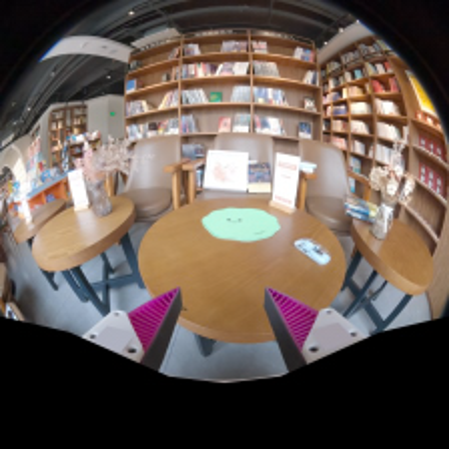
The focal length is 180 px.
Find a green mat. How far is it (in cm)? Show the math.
Location: (241, 225)
Edges: (203, 225), (279, 225)
Span in the image = 279 - 203 = 76 px
Actual span ~ 24.7 cm
Distance from the camera = focal length * actual span / span in the image = 180 * 24.7 / 76 = 58.5 cm
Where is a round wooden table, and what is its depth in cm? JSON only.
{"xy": [191, 261], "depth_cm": 40.5}
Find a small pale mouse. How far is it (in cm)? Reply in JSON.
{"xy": [313, 251], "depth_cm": 41.3}
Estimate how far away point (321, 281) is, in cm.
34.0
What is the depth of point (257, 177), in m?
1.15
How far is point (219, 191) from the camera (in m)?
1.15
